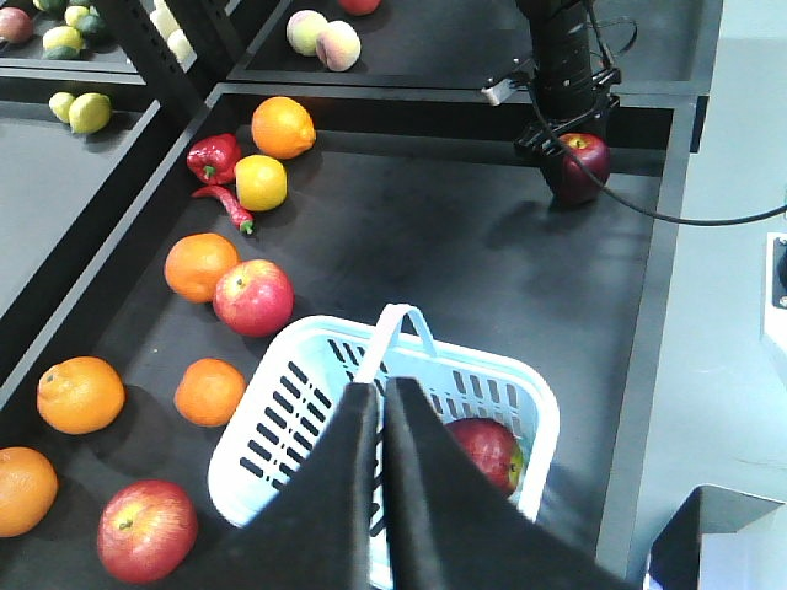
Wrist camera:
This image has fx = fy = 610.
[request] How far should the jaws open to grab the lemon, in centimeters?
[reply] 7.1 cm
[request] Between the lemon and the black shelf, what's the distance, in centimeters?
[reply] 26.5 cm
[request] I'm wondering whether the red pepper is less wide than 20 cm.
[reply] Yes
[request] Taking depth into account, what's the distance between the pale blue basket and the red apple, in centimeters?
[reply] 16.9 cm
